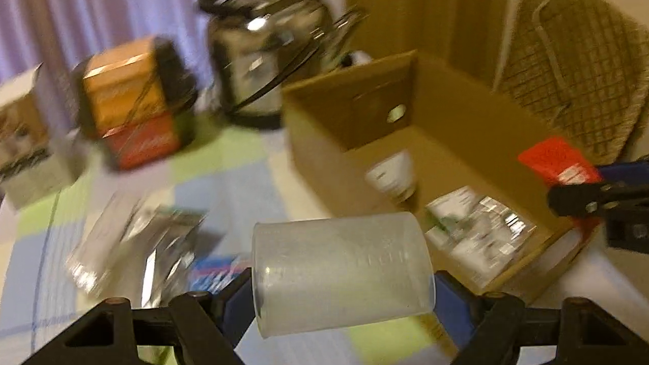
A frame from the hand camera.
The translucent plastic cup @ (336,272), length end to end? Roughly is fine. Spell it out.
sixty-nine millimetres
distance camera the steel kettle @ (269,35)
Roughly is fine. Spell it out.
five hundred eleven millimetres
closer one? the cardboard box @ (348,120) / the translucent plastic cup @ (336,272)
the translucent plastic cup
